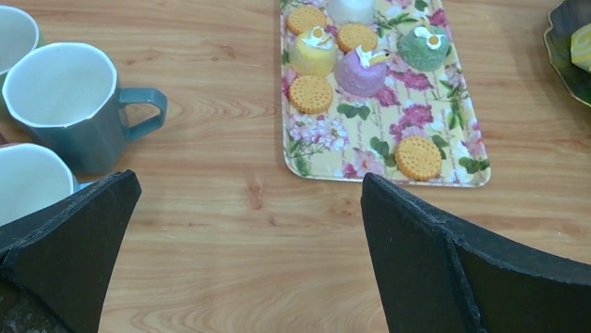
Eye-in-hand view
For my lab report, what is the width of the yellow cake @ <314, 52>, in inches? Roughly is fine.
2 in
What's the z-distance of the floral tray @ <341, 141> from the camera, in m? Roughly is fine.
0.43 m
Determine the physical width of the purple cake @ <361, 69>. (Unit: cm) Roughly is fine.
5 cm
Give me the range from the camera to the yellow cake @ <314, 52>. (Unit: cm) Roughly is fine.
45 cm
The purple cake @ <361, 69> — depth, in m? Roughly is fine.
0.44 m
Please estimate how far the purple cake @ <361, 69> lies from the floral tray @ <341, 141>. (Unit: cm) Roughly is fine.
8 cm
